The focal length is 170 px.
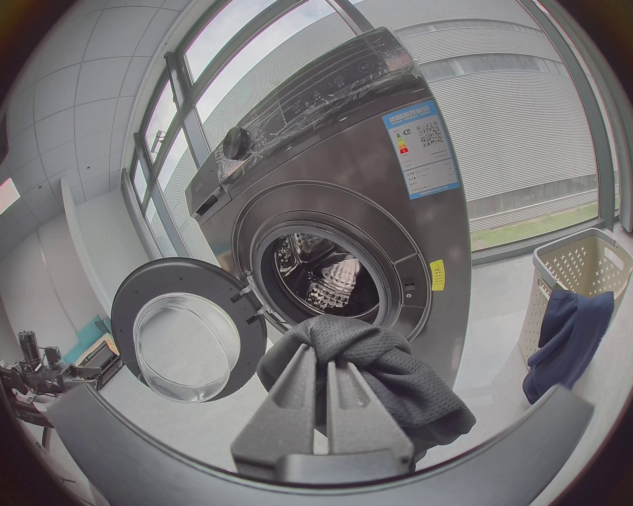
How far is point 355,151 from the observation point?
199mm

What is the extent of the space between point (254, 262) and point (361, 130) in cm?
34.8

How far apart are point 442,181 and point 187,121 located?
1.949m

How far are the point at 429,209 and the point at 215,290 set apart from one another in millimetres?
474

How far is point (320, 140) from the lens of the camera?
0.209m

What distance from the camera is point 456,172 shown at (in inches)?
6.26

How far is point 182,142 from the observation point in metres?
1.287

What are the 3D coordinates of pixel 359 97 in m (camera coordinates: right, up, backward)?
(0.052, 0.188, -0.159)

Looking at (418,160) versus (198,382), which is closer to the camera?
(418,160)

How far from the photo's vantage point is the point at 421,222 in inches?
8.10

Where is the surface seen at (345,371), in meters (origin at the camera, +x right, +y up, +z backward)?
(0.012, -0.052, -0.065)

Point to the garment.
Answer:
[388, 375]

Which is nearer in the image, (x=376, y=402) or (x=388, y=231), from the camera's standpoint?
(x=376, y=402)

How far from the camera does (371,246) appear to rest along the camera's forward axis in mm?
263

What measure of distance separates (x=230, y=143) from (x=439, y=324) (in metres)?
0.501

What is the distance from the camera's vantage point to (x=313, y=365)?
6.5 centimetres

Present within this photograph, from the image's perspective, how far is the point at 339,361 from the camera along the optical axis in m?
0.072
